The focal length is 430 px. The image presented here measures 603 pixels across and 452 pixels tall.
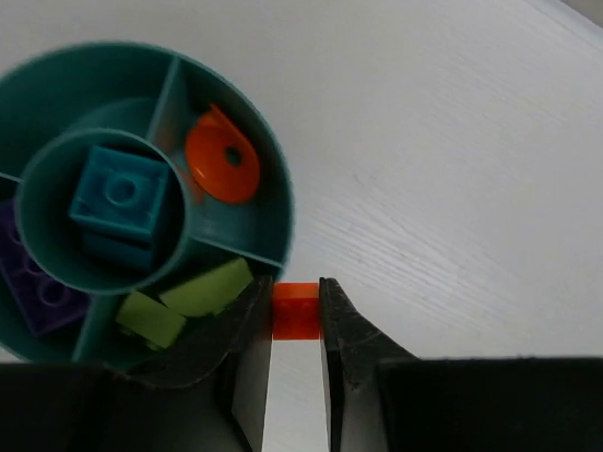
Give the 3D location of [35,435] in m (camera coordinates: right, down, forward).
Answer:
(-0.019, 0.015, 0.031)

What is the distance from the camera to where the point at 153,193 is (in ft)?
0.586

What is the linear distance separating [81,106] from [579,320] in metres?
0.365

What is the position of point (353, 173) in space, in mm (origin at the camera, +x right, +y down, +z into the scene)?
(36, -36, 294)

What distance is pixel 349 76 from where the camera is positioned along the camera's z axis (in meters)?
0.295

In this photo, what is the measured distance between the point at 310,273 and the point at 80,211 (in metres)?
0.155

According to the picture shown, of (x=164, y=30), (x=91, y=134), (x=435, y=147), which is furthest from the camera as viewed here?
(x=435, y=147)

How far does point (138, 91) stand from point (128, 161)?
7.8 cm

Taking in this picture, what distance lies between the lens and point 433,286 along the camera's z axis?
0.986 feet

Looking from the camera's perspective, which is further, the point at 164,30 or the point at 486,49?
the point at 486,49

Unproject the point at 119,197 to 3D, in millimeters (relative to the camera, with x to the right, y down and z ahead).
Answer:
(-75, -12, 177)

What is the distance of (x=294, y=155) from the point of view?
0.289 meters

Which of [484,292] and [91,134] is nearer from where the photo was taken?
[91,134]

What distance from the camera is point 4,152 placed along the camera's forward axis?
0.654 feet

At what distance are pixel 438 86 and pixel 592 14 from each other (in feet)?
0.485

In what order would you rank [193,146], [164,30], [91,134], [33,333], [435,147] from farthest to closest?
[435,147]
[164,30]
[193,146]
[33,333]
[91,134]

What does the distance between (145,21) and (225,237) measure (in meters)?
0.151

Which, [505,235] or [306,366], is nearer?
[306,366]

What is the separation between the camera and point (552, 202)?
314 millimetres

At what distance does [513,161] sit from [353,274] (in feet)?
0.480

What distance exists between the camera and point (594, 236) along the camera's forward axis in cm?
31.9

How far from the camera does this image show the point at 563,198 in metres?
0.316

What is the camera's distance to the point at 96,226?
176 millimetres
